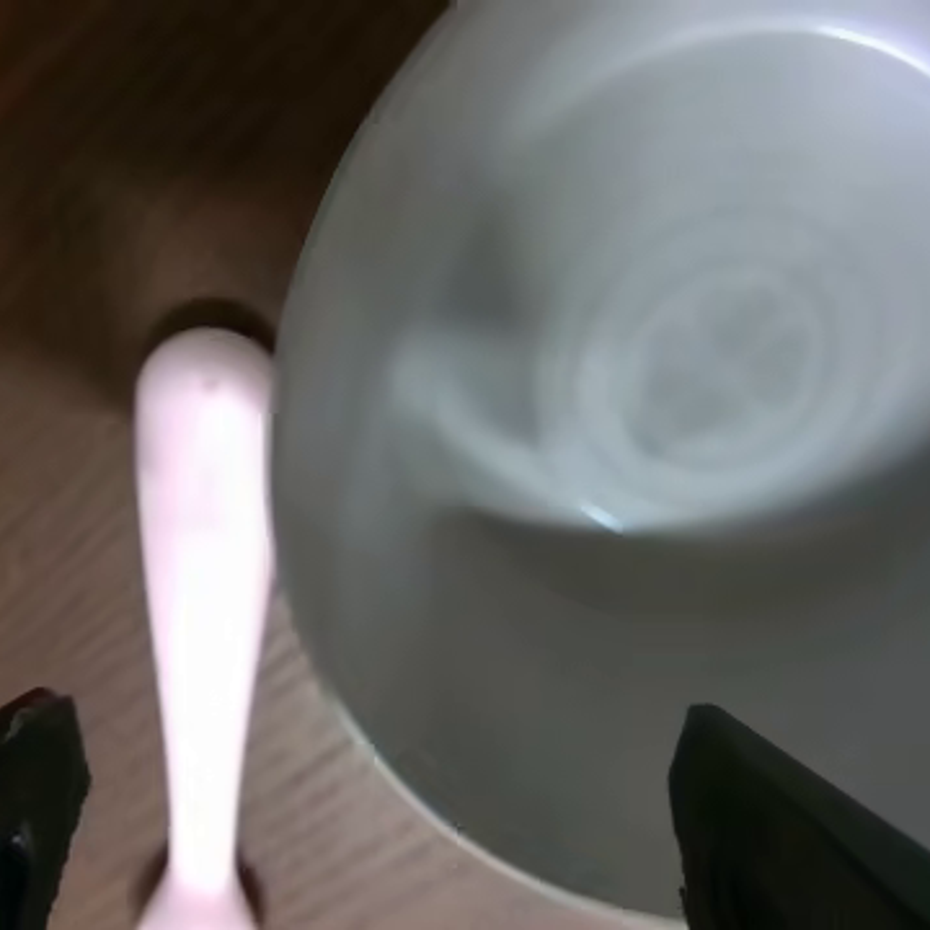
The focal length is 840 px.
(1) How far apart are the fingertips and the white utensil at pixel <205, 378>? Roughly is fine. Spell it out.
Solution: Six centimetres.
